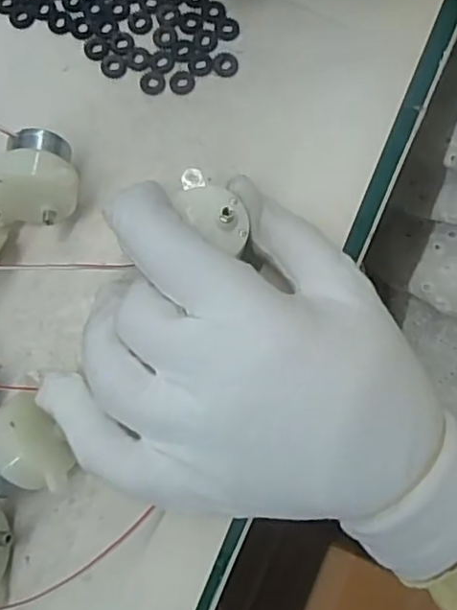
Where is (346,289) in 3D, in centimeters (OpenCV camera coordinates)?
(4.2, -0.6, 21.3)

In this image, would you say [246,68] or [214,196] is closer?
[214,196]

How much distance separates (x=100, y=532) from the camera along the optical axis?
23.0cm

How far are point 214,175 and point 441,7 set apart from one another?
0.126 metres

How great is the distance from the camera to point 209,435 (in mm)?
197

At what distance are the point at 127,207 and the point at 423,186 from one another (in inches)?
8.63

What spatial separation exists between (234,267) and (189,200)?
39mm

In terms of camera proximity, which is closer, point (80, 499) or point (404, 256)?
point (80, 499)

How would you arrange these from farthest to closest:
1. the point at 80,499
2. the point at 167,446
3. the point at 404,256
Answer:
the point at 404,256 > the point at 80,499 > the point at 167,446

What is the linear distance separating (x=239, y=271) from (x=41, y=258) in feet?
0.309

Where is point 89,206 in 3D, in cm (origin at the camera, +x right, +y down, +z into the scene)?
(-5.7, -4.1, 25.1)

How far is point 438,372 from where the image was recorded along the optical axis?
1.186 ft

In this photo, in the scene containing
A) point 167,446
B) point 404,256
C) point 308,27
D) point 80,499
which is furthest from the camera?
point 404,256

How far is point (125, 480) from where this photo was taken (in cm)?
20.9

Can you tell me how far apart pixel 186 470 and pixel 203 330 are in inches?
1.91

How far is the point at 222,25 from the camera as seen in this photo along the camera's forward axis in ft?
0.841

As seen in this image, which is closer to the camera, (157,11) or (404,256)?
(157,11)

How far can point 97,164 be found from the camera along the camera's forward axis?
25.4cm

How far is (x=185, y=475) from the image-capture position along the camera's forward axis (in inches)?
8.04

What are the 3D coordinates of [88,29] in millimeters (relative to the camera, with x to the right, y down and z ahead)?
(-61, -120, 260)

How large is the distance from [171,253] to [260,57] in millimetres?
110

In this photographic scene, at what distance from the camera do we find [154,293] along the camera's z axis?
205 mm

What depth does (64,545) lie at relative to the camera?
0.759 feet
